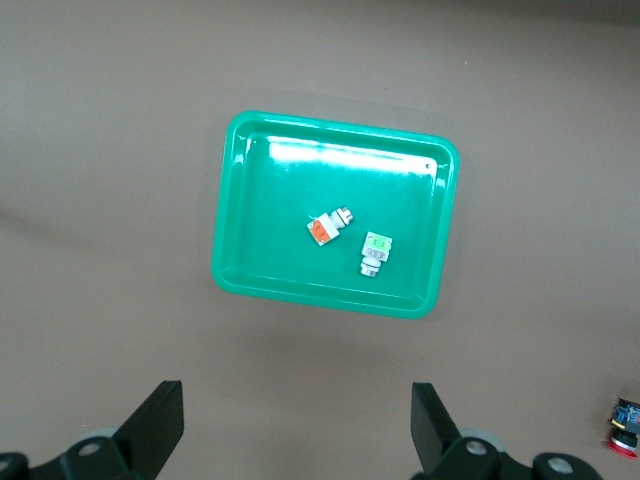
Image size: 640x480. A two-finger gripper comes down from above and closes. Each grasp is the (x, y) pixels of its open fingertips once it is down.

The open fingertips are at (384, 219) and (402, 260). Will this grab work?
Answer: No

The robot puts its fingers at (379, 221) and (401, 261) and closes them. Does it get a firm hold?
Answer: No

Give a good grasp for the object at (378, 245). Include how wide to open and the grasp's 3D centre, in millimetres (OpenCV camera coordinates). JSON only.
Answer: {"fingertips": [[354, 248], [391, 259]], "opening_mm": 57, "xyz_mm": [74, 14, 577]}

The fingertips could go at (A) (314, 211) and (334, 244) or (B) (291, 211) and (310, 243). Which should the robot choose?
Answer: A

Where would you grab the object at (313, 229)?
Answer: [[321, 207], [341, 239]]

